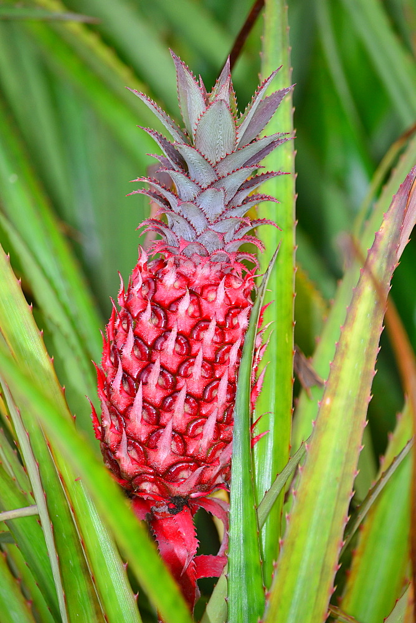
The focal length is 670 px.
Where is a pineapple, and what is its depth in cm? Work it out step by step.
Position in the image: (186, 318)
Opposite edges: (190, 606), (227, 64)
Size in the image = √((227 − 190)² + (606 − 64)²) = 543 px
Physical size ≈ 30.5 cm
Depth = focal length × physical size ÷ size in the image = 670 × 30.5 ÷ 543 = 37.6 cm
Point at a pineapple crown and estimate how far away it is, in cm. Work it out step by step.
Position in the image: (210, 169)
Opposite edges: (198, 260), (228, 58)
Size in the image = √((228 − 198)² + (260 − 58)²) = 204 px
Physical size ≈ 11.6 cm
Depth = focal length × physical size ÷ size in the image = 670 × 11.6 ÷ 204 = 38.1 cm
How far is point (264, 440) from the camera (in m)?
0.400
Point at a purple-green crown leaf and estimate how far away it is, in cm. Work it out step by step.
Position in the image: (246, 155)
Opposite edges: (217, 172), (281, 134)
Size in the image = √((281 − 217)² + (172 − 134)²) = 74 px
Physical size ≈ 4.2 cm
Depth = focal length × physical size ÷ size in the image = 670 × 4.2 ÷ 74 = 38.0 cm
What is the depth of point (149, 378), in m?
0.368
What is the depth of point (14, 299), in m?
0.345
